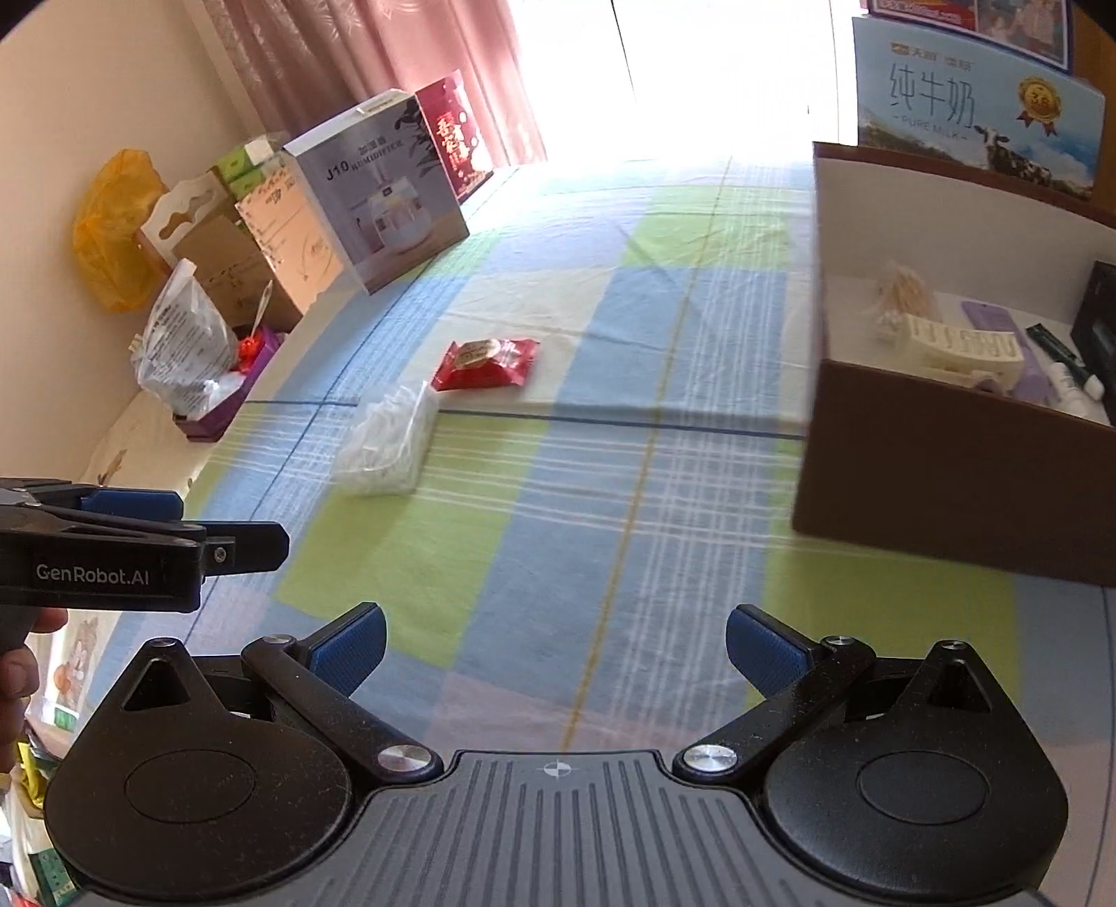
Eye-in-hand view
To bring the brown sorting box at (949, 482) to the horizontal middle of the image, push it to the left.
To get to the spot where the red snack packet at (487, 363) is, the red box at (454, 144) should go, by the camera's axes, 81 mm to the right, 346 mm down and 193 mm back.
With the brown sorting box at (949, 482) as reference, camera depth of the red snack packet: farther.
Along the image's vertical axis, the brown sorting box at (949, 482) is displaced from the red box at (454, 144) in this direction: down.
